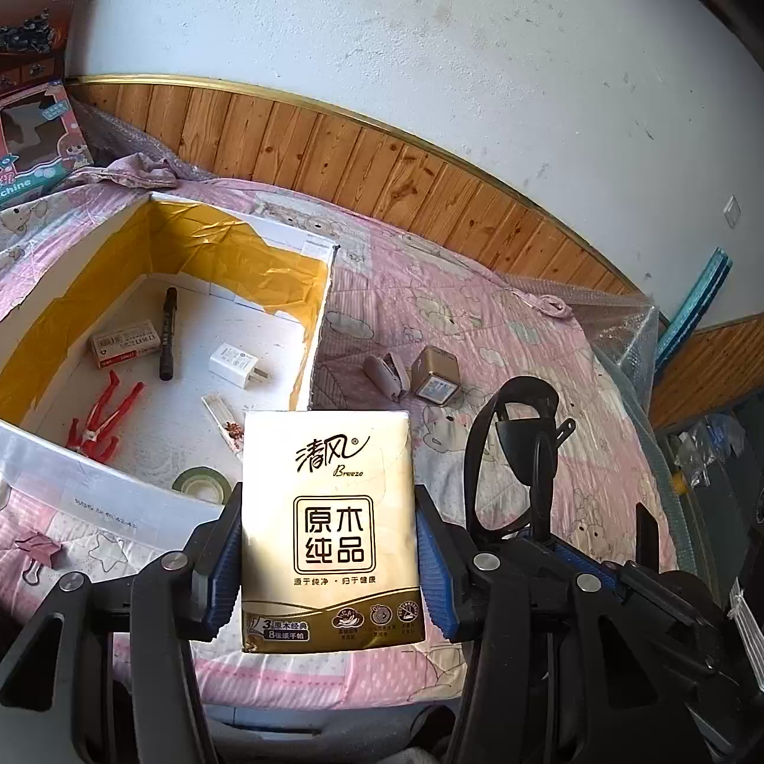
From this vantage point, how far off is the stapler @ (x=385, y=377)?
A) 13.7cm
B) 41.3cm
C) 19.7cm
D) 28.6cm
B
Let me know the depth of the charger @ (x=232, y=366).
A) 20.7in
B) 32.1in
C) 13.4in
C
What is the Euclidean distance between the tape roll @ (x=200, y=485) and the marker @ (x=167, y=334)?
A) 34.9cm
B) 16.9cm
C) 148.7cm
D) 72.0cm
B
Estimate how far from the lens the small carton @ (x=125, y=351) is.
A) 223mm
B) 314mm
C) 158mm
B
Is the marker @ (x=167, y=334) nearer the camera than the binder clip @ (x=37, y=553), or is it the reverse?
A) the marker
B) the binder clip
B
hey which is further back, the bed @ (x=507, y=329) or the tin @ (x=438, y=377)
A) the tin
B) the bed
B
